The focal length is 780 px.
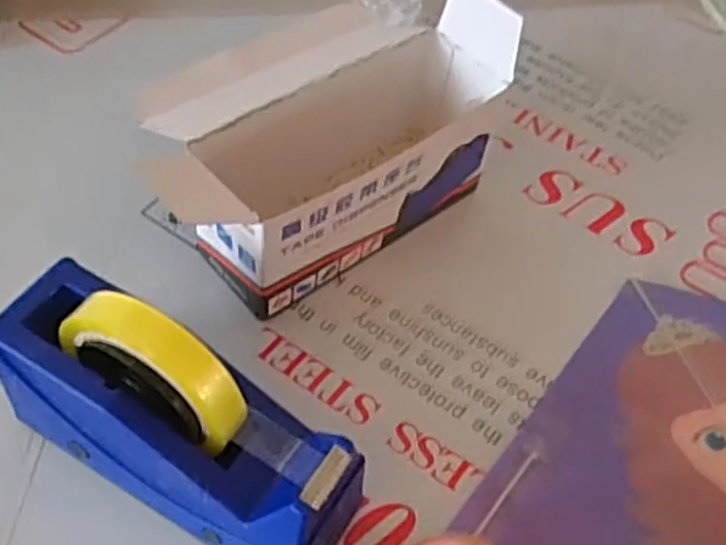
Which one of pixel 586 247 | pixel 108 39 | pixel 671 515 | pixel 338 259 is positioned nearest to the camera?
pixel 671 515

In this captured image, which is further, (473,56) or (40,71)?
(40,71)

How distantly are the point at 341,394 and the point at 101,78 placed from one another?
0.339 m

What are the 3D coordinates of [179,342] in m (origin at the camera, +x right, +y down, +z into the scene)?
(-0.087, 0.033, 0.368)

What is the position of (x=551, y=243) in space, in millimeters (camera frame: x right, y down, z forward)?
(144, -21, 595)

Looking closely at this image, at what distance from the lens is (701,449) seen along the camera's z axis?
490mm

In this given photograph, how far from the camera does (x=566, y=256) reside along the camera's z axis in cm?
59.0

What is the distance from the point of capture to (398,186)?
51.1 cm

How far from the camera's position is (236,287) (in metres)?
0.532

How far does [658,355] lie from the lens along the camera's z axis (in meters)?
0.535

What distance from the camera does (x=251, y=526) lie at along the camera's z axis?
1.243 feet

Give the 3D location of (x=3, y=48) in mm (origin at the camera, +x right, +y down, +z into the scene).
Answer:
(-298, -185, 655)

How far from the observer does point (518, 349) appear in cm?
53.2

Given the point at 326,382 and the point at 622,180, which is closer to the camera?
the point at 326,382

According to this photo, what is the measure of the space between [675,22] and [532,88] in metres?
0.201

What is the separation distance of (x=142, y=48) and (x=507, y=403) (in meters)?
0.421

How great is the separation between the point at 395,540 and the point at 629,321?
0.770 feet

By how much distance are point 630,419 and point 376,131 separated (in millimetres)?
282

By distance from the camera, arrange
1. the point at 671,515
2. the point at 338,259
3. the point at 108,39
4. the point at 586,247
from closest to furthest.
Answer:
the point at 671,515 → the point at 338,259 → the point at 586,247 → the point at 108,39

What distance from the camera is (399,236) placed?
0.581 metres

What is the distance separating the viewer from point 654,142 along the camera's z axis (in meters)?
0.677

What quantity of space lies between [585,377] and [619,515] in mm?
95

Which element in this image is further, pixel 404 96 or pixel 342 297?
pixel 404 96
